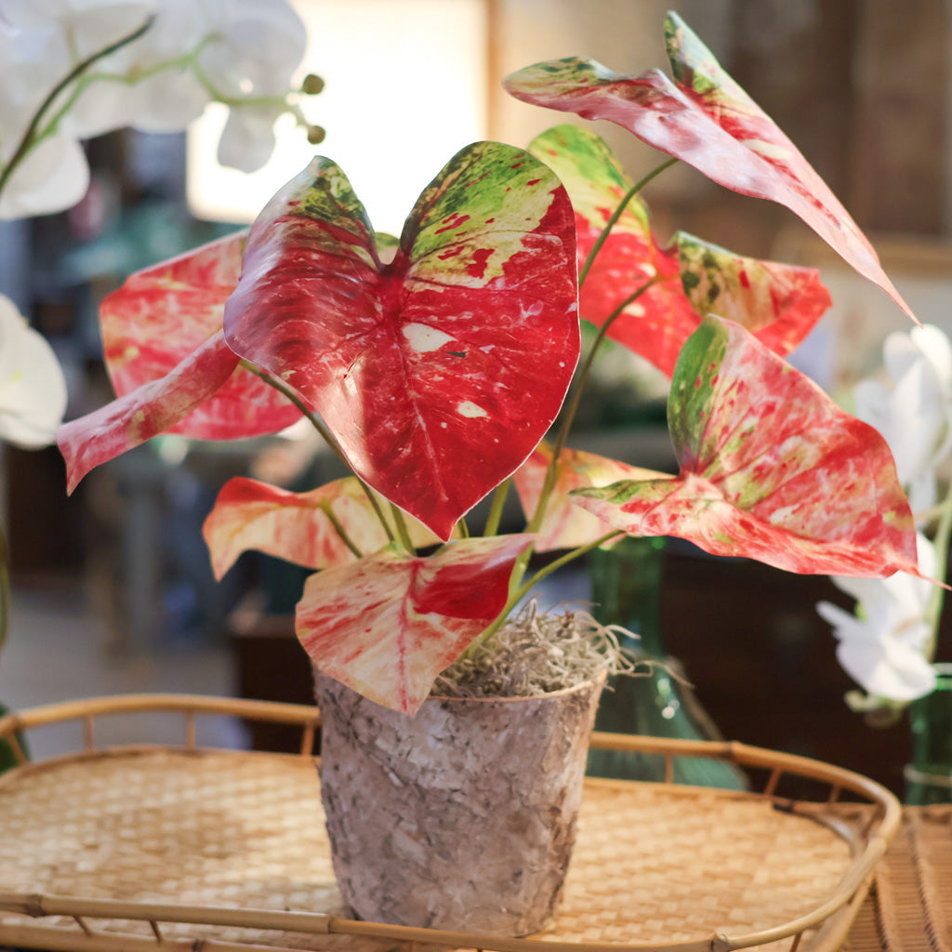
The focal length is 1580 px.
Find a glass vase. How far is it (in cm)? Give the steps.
Position in the image: (653, 687)
Edge pixels: (617, 545), (676, 783)
Span in the image = sqrt((676 - 617)^2 + (783 - 545)^2) = 245 px
Real span ≈ 16.9 cm
Depth = focal length * real span / span in the image = 1580 * 16.9 / 245 = 109.0 cm
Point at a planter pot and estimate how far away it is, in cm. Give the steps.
Position in the image: (453, 806)
Edge pixels: (327, 818), (579, 792)
Span in the image = sqrt((579 - 327)^2 + (818 - 792)^2) = 253 px
Real span ≈ 12.7 cm
Depth = focal length * real span / span in the image = 1580 * 12.7 / 253 = 79.3 cm
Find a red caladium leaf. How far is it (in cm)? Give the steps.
Position in the image: (705, 133)
Edge pixels: (536, 65), (910, 310)
Span in the image = sqrt((910 - 536)^2 + (310 - 65)^2) = 447 px
Real span ≈ 19.6 cm
Depth = focal length * real span / span in the image = 1580 * 19.6 / 447 = 69.3 cm
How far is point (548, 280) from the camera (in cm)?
65.0
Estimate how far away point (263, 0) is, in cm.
94.3
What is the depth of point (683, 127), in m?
0.673
